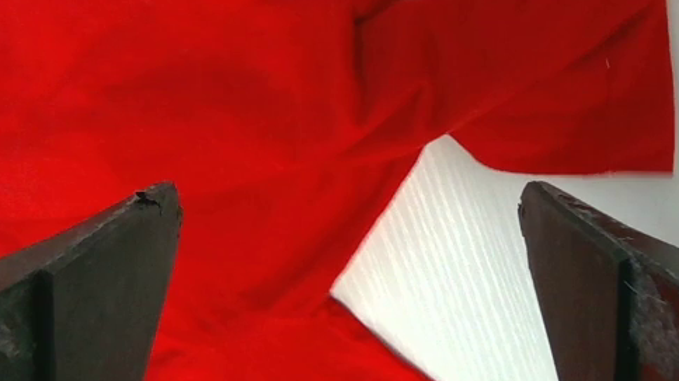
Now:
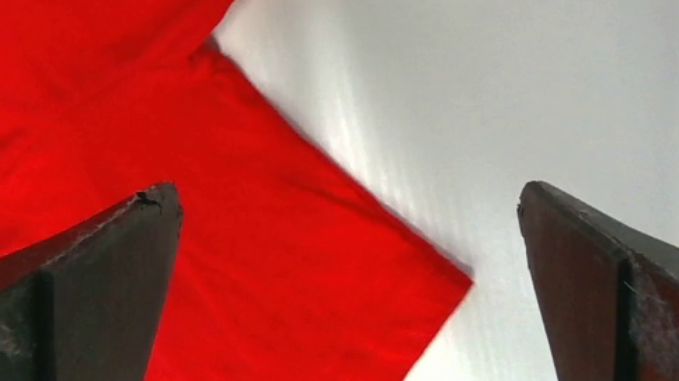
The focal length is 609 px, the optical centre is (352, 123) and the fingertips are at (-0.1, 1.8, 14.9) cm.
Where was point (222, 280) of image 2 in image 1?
out of view
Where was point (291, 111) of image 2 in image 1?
[393, 341]
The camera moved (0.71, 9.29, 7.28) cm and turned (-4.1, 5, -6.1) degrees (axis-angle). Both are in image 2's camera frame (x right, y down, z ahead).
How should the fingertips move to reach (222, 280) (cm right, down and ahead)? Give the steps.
In image 1: out of view, so can't triangulate
Depth by eye ≈ 26.7 cm
Right of the camera = (x − centre x) × depth ÷ focal length = (222 − 352) × 26.7 ÷ 609 = -5.7 cm
Down from the camera = (y − centre y) × depth ÷ focal length = (280 − 123) × 26.7 ÷ 609 = 6.9 cm
Offset = (right, down, depth) − fingertips = (-5.7, 6.9, 26.7) − (-0.1, 1.8, 14.9) = (-5.6, 5.1, 11.8) cm
Between the fingers? no
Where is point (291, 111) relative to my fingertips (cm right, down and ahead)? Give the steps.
In image 1: (393, 341)
Lens distortion: small
With the camera's turn undone = (393, 341) rotated by (4.1, -5, 6.1) degrees = (319, 293)
Parallax in y = 293 − 111 = 182 px
Pixels from centre = 293 − 123 = 170 px
Depth = (focal length × move down − pixels from centre × move ahead) ÷ parallax = (609 × 9.29 − 170 × 7.28) ÷ 182 = (5657.61 − 1237.6) ÷ 182 = 4420.01 ÷ 182 = 24.3 cm
Right of the camera = (x − centre x) × depth ÷ focal length = (291 − 352) × 24.3 ÷ 609 = -2.4 cm
Down from the camera = (y − centre y) × depth ÷ focal length = (111 − 123) × 24.3 ÷ 609 = -0.5 cm
Offset = (right, down, depth) − fingertips = (-2.4, -0.5, 24.3) − (-0.1, 1.8, 14.9) = (-2.3, -2.3, 9.4) cm
Between the fingers? no
